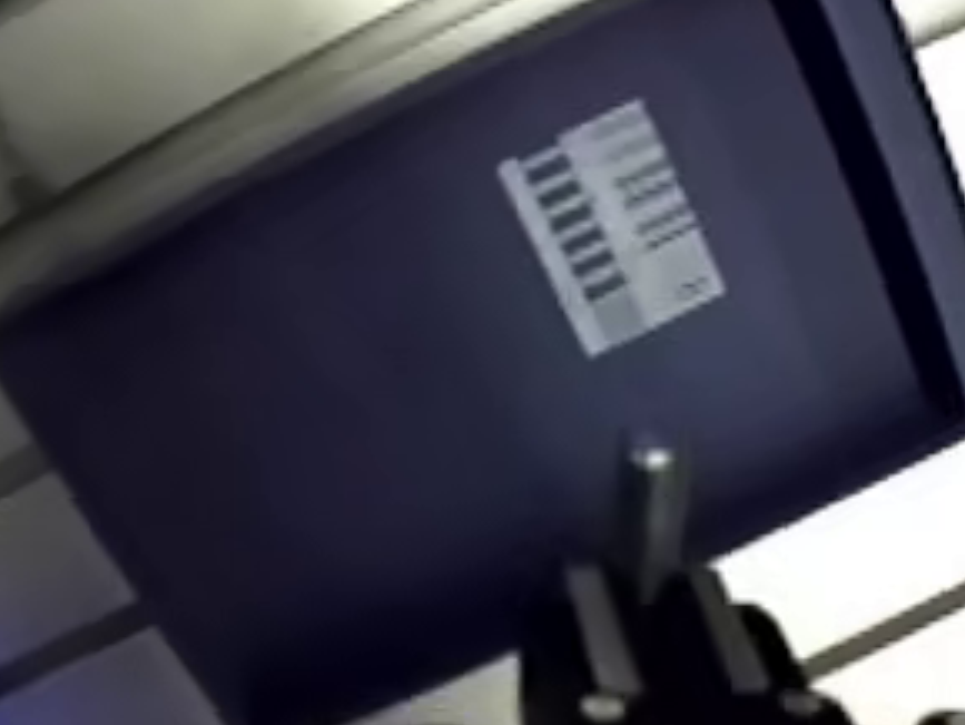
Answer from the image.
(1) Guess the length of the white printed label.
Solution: Roughly 5.0 cm at its longest.
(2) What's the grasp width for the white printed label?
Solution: Close to 3.5 cm.
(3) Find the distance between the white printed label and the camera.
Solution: Estimated at 28.1 cm.
